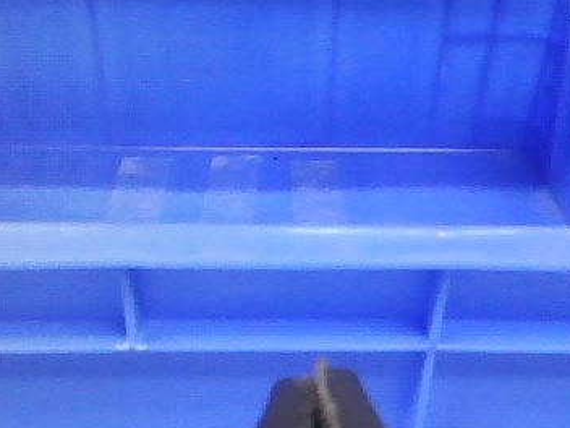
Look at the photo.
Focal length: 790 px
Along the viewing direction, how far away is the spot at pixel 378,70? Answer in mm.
Somewhere near 452 mm.
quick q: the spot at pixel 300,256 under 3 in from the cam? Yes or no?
no
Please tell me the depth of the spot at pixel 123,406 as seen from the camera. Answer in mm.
191 mm or so.
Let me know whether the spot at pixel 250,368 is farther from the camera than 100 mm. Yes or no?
yes
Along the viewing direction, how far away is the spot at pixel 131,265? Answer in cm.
Its depth is about 15.9 cm.
